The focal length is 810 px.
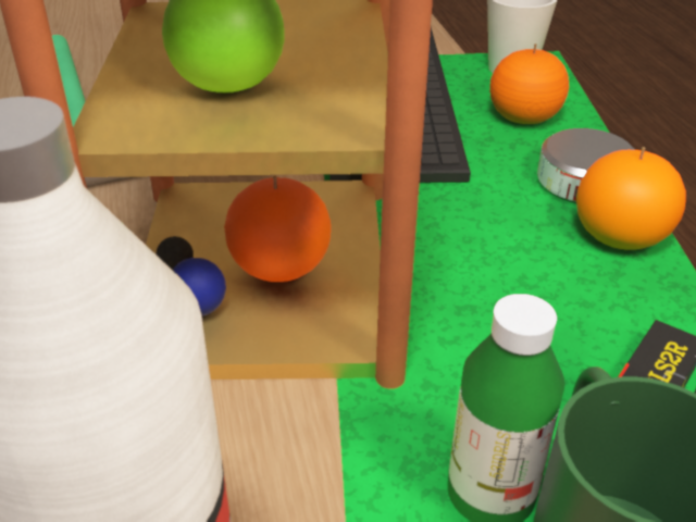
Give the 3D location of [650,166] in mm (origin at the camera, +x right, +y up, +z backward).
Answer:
(236, 73, -641)

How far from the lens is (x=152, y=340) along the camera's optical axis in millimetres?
243

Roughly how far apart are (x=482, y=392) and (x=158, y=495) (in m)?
0.201

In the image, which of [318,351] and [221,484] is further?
[318,351]

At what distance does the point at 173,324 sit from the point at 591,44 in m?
2.499

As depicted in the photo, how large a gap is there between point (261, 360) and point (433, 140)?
1.077 feet

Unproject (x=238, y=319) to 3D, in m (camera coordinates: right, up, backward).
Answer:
(-0.080, -0.043, -0.590)

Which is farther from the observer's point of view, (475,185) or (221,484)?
(475,185)

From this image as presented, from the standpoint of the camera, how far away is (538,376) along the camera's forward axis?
40.8cm

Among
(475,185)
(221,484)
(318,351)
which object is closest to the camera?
(221,484)

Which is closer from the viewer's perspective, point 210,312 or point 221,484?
point 221,484

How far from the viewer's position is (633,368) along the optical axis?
1.783 feet

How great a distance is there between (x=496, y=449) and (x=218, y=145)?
0.741ft

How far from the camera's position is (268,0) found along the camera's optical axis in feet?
1.563

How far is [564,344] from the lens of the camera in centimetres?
59.4

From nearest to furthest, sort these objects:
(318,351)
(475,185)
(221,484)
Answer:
1. (221,484)
2. (318,351)
3. (475,185)

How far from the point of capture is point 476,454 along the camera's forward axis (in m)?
0.441

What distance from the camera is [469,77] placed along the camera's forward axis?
36.77 inches

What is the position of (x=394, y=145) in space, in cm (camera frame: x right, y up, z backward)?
(2.5, 6.3, -44.0)

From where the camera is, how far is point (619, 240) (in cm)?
65.3

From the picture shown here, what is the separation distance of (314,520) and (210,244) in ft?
0.869

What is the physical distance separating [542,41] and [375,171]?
0.529 m

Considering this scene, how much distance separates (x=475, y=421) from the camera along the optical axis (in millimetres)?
429
